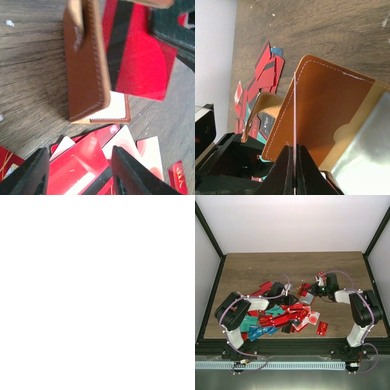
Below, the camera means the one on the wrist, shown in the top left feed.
what move, relative to the hand itself, reaches the brown card holder at [86, 69]
A rough figure will do. Tell me briefly.
=> 0 cm to the right, 5 cm up and 2 cm forward to get there.
